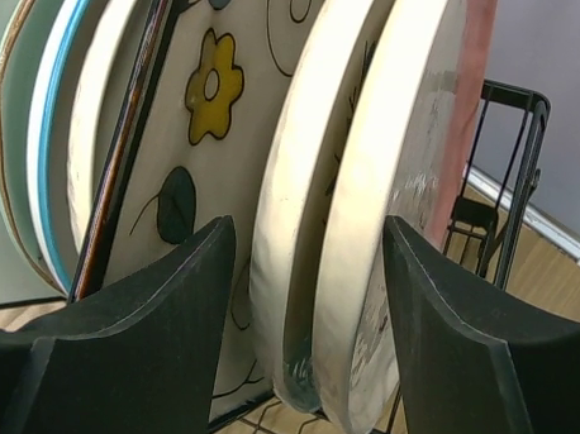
The way the floral plate at (234, 74) must go, vertically in the frame, to land at the cream plate at (317, 187) is down.
In the image, the sideways direction toward the floral plate at (234, 74) for the gripper is left.
